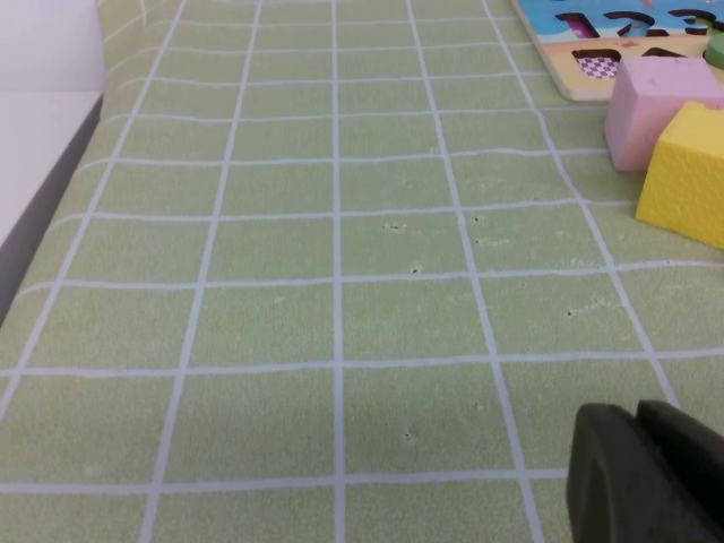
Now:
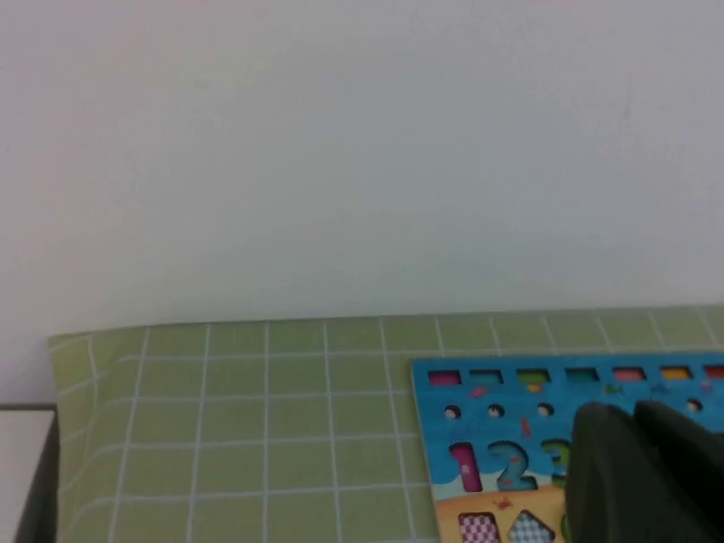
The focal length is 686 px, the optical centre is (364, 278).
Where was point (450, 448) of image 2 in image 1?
[557, 16]
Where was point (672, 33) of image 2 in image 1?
out of view
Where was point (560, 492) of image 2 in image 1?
[697, 37]
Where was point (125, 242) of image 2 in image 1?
out of view
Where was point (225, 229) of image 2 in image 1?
out of view
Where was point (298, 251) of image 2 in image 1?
out of view
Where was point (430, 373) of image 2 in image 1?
out of view
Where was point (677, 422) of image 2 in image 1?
on the gripper
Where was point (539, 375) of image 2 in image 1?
out of view
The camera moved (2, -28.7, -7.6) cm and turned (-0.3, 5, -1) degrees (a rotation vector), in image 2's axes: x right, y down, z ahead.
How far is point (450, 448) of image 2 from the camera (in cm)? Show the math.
In image 1: (557, 16)
Lens distortion: small
Corrected for the turn = (557, 16) rotated by (0.3, -5, 1) degrees = (499, 20)
Parallax in y = 20 - 448 = -428 px
Pixels from centre = 20 - 278 = -258 px
Depth = (focal length * move down - pixels from centre * move ahead) / parallax = (686 * (-28.7) - (-258) * (-7.6)) / (-428) = (-19688.2 - 1960.8) / (-428) = -21649 / (-428) = 50.6 cm
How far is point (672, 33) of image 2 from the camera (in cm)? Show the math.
In image 1: out of view, so can't triangulate
Depth by eye ~ 46.0 cm
